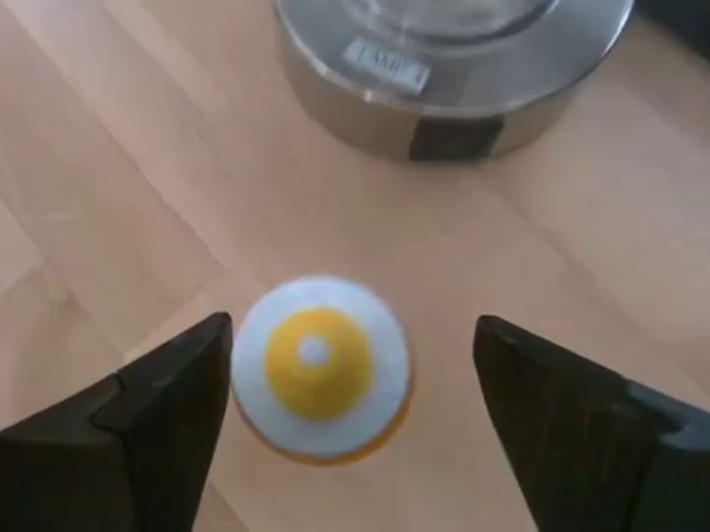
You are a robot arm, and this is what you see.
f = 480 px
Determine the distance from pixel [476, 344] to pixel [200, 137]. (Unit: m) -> 0.137
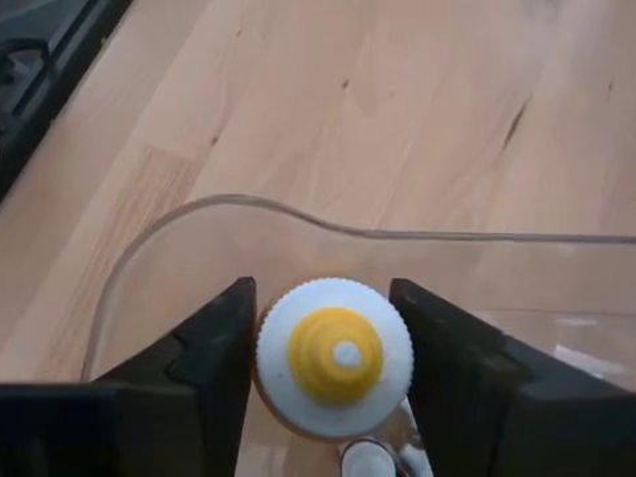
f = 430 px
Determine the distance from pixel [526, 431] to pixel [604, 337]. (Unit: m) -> 0.163
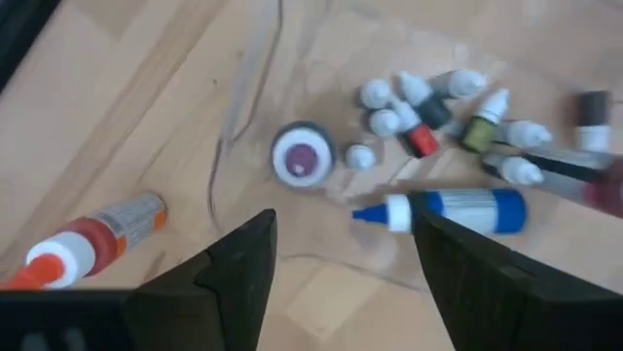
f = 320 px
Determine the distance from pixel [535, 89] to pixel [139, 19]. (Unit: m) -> 0.303
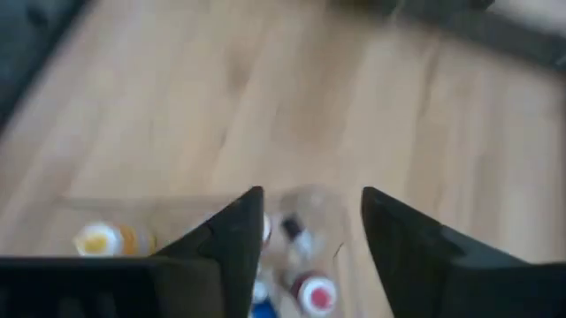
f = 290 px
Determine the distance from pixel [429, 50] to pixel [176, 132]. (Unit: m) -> 0.379
